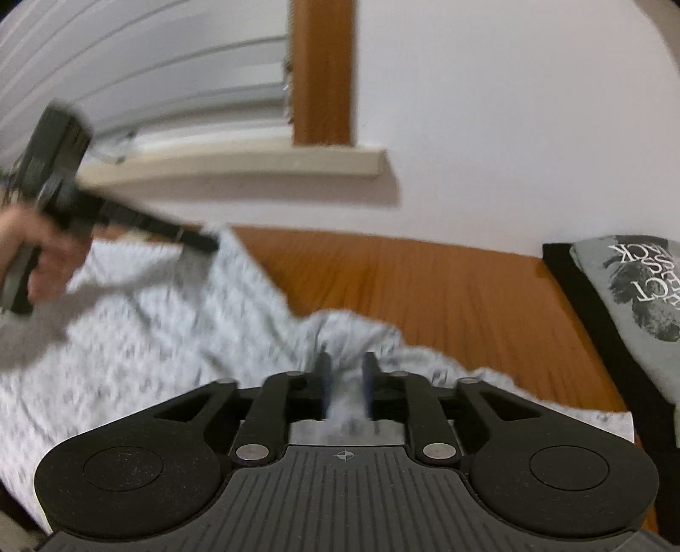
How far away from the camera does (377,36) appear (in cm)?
27.2

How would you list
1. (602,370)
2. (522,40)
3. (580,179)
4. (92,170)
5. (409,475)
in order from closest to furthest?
(409,475)
(602,370)
(522,40)
(580,179)
(92,170)

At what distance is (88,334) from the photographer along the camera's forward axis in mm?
214

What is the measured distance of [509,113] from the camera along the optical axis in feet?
0.95

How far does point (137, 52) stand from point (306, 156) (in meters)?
0.45

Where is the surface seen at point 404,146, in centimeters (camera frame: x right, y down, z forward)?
(6.7, -16.1, 34.0)

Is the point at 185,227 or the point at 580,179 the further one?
the point at 580,179

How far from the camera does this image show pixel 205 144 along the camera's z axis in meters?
0.44

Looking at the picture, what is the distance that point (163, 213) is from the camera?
0.45 meters

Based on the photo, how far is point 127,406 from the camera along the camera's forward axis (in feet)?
0.54

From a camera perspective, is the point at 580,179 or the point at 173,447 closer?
the point at 173,447

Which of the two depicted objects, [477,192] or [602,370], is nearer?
[602,370]

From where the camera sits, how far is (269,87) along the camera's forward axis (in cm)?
39.1

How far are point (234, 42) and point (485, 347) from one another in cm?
52.1

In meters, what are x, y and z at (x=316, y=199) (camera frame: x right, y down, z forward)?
(-0.038, -0.111, 0.397)

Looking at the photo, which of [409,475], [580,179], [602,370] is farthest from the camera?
[580,179]

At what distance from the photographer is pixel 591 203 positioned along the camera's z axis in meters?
0.32

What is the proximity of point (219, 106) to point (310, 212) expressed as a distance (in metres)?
0.24

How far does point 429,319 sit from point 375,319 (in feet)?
0.15

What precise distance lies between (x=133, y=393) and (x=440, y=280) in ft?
0.97

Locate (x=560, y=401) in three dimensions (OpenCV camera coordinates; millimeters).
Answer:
(155, 84, 181)

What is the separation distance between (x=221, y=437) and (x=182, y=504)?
0.03 metres

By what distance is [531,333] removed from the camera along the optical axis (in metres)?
0.25
